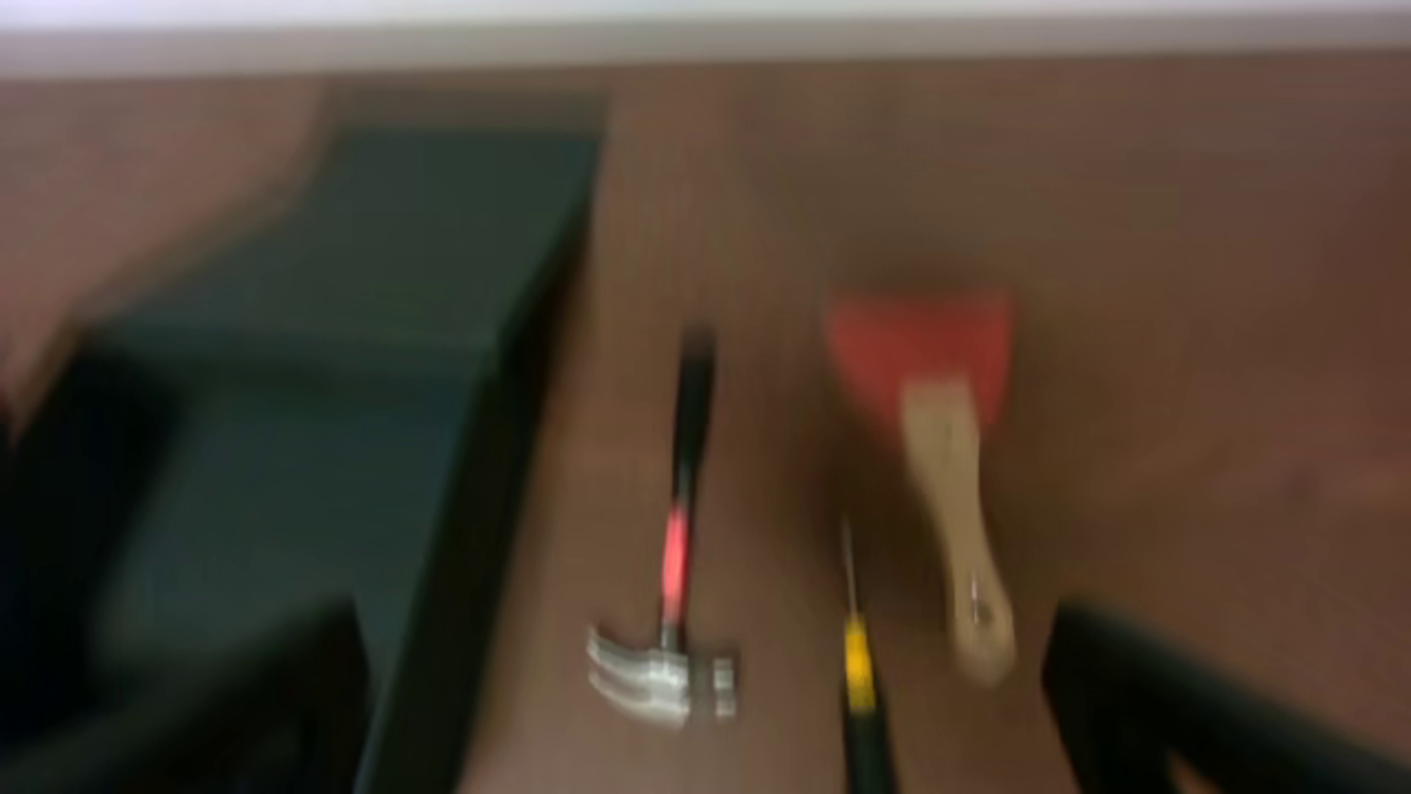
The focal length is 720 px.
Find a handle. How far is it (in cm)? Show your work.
Pixel: (938, 406)
Endpoints: (932, 382), (986, 682)
Apparent span = sqrt((986 - 932)^2 + (682 - 382)^2) = 305 px
Actual span: about 13.9 cm
Distance = focal length * actual span / apparent span = 720 * 13.9 / 305 = 32.8 cm
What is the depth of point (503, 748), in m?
0.303
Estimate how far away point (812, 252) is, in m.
0.415
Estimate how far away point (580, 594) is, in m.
0.331
